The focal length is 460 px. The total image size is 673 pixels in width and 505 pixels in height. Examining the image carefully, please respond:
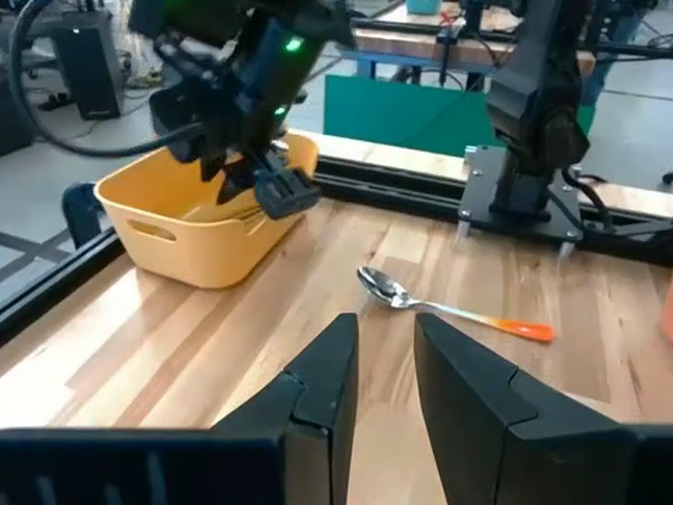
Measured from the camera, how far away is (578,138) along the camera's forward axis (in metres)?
0.423

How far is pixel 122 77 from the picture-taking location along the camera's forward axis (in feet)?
11.094

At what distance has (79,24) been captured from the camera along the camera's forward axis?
291.9 centimetres

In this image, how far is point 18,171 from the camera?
8.024 ft

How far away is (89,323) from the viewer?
37.3 cm

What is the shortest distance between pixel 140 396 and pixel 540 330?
31.2 cm

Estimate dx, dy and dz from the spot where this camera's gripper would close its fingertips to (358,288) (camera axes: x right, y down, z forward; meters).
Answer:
(0.007, 0.013, 0.306)

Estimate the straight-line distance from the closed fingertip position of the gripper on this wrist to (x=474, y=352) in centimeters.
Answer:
3.1

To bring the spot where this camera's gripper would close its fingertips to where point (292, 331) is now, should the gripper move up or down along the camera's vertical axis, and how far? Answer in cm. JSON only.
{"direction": "down", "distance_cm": 4.4}

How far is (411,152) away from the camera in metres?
0.653

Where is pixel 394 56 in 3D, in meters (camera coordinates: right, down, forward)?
(0.185, -0.621, 1.438)

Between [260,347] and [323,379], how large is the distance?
0.296 meters

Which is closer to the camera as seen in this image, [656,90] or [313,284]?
[313,284]

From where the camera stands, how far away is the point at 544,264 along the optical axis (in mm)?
450

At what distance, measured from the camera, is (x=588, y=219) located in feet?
1.636

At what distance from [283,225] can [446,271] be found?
16.8cm

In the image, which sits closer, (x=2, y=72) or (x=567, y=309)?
(x=567, y=309)

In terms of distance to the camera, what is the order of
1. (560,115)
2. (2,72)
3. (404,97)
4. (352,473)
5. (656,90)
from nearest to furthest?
(352,473), (560,115), (404,97), (2,72), (656,90)

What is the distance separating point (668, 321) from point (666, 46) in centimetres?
131.1

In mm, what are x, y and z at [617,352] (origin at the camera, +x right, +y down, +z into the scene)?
(225, 80, 354)

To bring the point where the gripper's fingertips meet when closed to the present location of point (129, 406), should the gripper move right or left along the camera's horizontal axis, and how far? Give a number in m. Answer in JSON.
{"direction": "left", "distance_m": 0.154}

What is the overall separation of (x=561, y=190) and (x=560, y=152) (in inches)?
3.93

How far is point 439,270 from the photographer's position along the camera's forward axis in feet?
1.440

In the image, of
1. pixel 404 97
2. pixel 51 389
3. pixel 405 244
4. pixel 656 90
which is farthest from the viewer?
pixel 656 90

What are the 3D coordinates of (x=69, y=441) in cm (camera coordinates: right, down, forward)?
(-2.0, 1.4, 3.5)

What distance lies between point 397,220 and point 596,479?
476 millimetres
